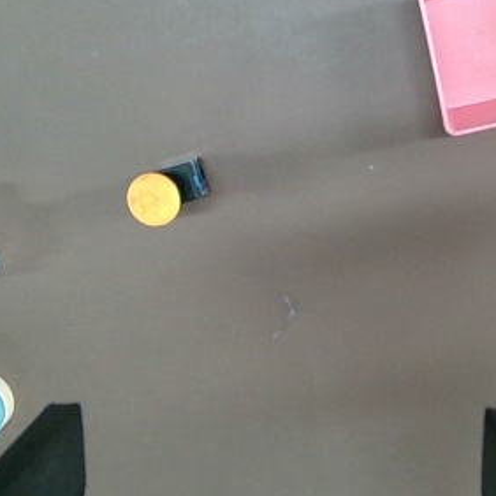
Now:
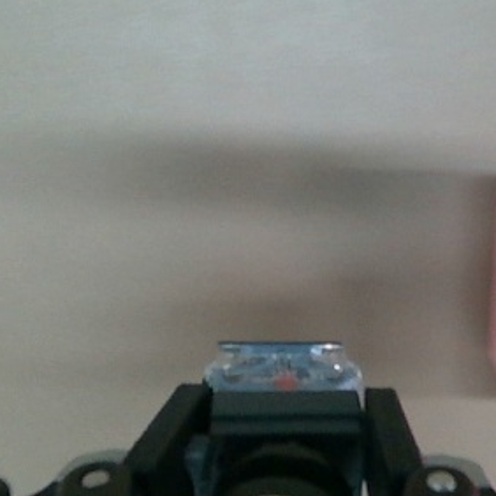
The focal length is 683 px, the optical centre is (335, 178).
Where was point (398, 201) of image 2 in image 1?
[358, 28]
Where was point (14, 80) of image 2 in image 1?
[130, 14]
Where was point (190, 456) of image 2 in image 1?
on the gripper
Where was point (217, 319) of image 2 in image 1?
[272, 123]
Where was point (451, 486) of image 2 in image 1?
on the gripper
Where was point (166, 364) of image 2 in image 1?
[251, 156]
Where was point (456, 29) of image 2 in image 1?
out of view
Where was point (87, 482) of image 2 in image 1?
on the gripper
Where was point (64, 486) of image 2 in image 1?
on the gripper
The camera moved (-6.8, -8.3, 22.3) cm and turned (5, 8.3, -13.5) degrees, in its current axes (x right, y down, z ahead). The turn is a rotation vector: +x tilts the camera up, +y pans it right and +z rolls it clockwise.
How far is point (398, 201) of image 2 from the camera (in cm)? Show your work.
In image 1: (358, 28)
Lens distortion: small
Corrected for the turn = (358, 28) rotated by (-5, -8.3, 13.5) degrees = (287, 87)
Parallax in y = 87 − 201 = -114 px
Pixels from centre = 87 − 178 = -91 px
Depth = (focal length × move down − pixels from centre × move ahead) / parallax = (683 × (-8.3) − (-91) × 22.3) / (-114) = (-5668.9 − (-2029.3)) / (-114) = -3639.6 / (-114) = 31.9 cm
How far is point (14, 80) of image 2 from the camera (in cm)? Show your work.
In image 1: (130, 14)
Lens distortion: small
Corrected for the turn = (130, 14) rotated by (-5, -8.3, 13.5) degrees = (62, 13)
Parallax in y = 13 − 80 = -67 px
Pixels from centre = 13 − 178 = -165 px
Depth = (focal length × move down − pixels from centre × move ahead) / parallax = (683 × (-8.3) − (-165) × 22.3) / (-67) = (-5668.9 − (-3679.5)) / (-67) = -1989.4 / (-67) = 29.7 cm
